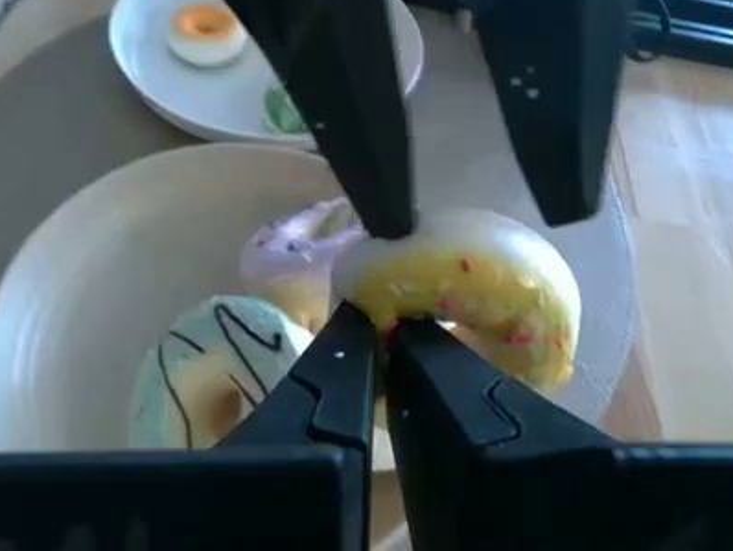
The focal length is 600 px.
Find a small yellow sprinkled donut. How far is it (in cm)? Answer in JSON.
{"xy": [474, 271], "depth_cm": 10.8}
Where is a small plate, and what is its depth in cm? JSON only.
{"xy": [209, 100], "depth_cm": 36.0}
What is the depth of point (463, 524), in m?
0.061
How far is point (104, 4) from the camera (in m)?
0.411
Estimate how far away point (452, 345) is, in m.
0.084
